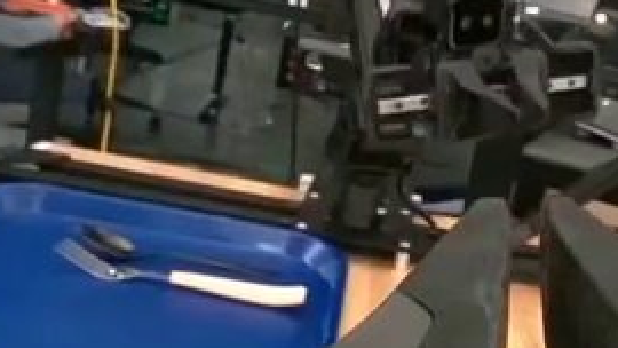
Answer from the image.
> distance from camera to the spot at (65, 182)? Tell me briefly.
Close to 0.838 m.
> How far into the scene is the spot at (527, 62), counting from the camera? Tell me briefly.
Looks like 0.547 m.
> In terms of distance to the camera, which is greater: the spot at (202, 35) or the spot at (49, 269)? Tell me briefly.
Farther: the spot at (202, 35)
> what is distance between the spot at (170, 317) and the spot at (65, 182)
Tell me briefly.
roughly 0.273 m
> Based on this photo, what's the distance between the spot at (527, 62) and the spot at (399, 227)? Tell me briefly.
I'd say 0.315 m.
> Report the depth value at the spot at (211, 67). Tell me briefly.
Around 3.876 m.
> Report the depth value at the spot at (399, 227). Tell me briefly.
0.819 m from the camera.
